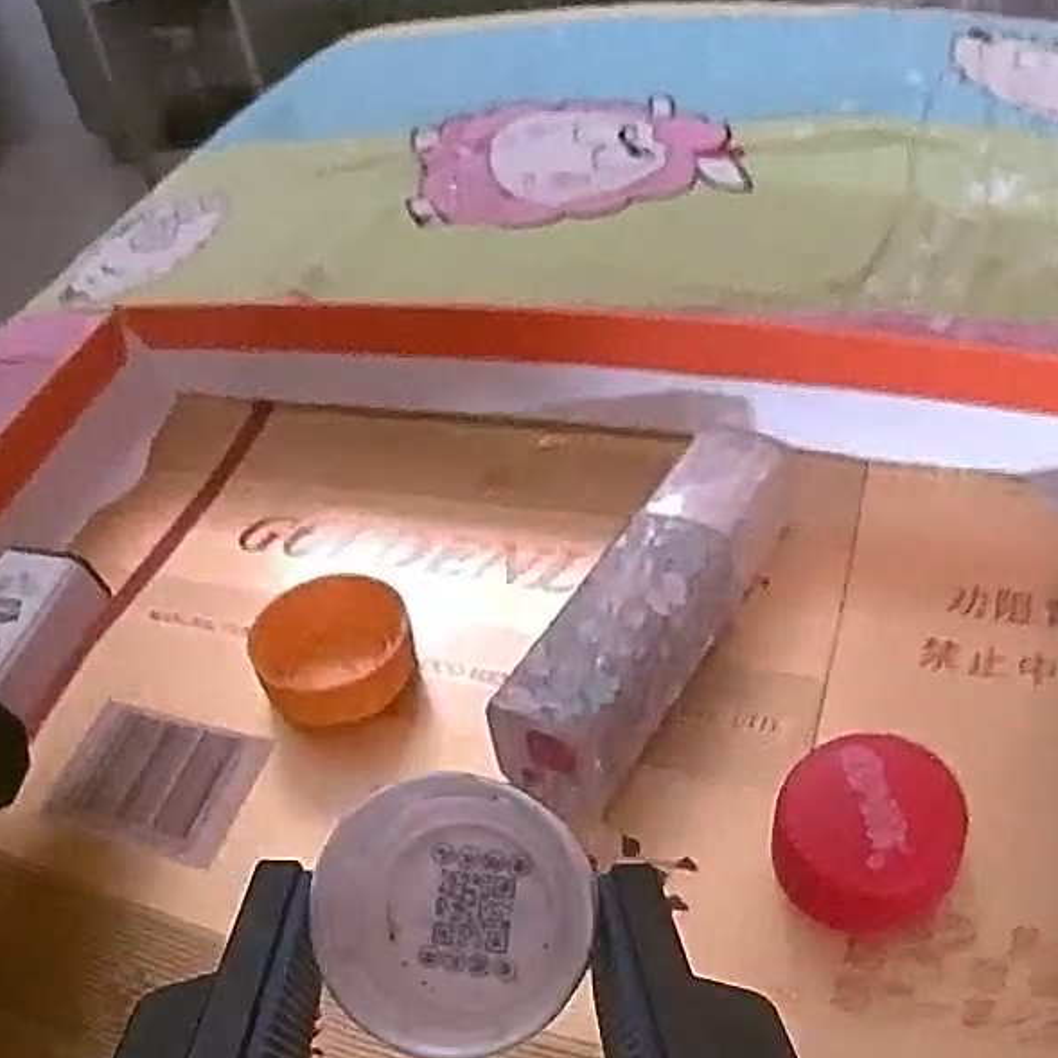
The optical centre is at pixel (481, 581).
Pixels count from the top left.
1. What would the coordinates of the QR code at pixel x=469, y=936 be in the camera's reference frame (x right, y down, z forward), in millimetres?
(1, 32, 106)
